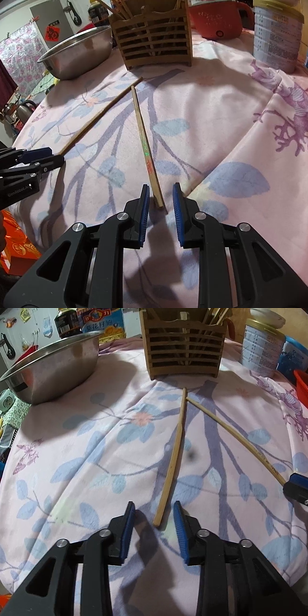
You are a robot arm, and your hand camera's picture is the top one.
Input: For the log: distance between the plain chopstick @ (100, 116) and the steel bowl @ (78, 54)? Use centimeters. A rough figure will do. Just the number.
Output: 24
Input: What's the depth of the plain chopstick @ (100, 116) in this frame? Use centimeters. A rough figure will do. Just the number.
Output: 21
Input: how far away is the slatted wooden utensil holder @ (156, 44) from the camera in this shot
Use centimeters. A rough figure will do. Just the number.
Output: 22
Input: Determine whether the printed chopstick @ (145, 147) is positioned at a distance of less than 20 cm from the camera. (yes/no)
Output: Yes.
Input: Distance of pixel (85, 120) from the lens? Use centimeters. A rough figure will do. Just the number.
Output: 22
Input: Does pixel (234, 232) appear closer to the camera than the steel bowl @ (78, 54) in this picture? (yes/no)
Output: Yes.
